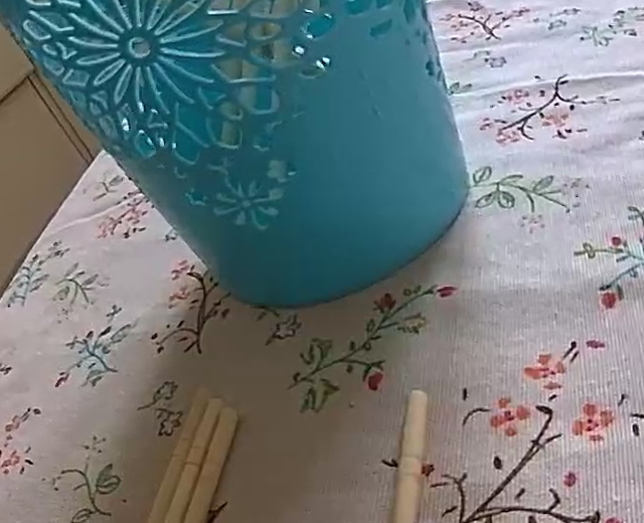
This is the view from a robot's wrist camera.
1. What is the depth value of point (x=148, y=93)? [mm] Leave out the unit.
147
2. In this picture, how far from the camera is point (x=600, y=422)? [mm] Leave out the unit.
124
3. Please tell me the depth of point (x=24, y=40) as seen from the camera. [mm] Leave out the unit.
149
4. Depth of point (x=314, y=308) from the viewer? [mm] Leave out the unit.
196
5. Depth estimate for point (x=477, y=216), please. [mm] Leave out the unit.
197
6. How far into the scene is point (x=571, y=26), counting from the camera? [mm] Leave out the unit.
285
